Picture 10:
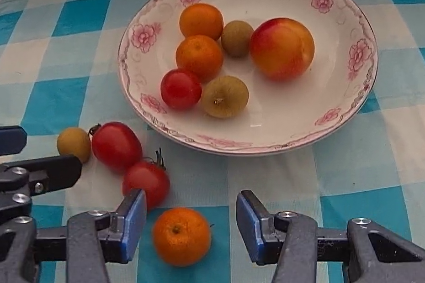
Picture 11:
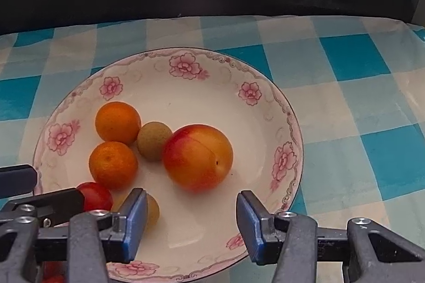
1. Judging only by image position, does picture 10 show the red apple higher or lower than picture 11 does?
Higher
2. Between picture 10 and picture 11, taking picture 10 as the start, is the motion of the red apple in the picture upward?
No
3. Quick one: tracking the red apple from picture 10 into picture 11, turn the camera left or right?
Left
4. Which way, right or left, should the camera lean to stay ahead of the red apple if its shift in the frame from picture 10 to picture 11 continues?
Left
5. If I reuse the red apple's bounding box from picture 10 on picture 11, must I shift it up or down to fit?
Down
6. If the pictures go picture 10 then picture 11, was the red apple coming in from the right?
Yes
